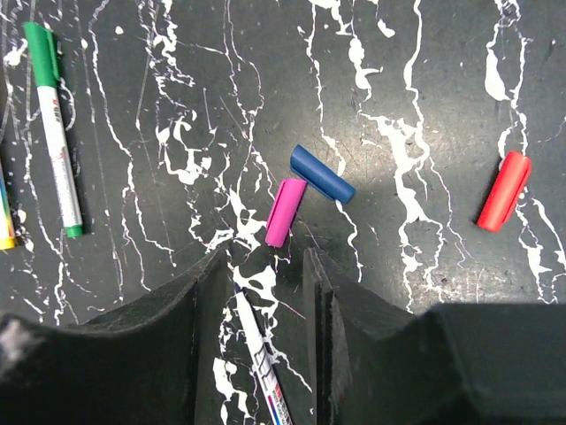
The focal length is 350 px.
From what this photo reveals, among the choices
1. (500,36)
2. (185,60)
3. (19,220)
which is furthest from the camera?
(19,220)

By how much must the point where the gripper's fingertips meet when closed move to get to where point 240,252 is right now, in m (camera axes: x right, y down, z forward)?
(-0.019, 0.006, 0.069)

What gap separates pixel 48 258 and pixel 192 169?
128mm

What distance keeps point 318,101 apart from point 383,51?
44 millimetres

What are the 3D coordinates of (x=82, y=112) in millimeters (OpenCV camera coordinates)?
(-135, -69, 231)

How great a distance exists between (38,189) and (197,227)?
4.80 inches

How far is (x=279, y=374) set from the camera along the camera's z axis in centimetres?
21.9

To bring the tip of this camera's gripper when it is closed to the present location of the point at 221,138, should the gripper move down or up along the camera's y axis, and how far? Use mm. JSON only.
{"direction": "up", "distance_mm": 64}

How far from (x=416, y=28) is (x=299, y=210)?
0.392 ft

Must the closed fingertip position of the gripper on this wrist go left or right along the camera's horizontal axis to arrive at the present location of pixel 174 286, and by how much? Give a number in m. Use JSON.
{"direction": "left", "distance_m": 0.023}

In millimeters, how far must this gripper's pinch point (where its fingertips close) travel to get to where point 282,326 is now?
85

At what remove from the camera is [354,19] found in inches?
7.66

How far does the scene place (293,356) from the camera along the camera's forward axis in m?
0.22

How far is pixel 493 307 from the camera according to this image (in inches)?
1.42

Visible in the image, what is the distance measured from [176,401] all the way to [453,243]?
17.1cm

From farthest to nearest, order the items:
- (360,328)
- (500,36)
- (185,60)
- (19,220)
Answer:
(19,220), (185,60), (500,36), (360,328)

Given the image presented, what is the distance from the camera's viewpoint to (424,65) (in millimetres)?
190

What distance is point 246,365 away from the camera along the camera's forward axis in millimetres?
223

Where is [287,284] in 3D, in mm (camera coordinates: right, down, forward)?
(3, 42, 214)

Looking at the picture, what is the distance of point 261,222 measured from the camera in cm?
21.4

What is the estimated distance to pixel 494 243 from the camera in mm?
190

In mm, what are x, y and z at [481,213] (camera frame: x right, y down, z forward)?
(107, -1, 186)

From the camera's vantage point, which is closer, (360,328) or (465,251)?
(360,328)

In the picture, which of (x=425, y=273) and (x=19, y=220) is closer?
(x=425, y=273)

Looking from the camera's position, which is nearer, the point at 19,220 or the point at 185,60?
the point at 185,60

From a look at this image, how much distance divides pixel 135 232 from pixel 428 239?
184mm

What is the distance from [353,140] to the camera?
0.656ft
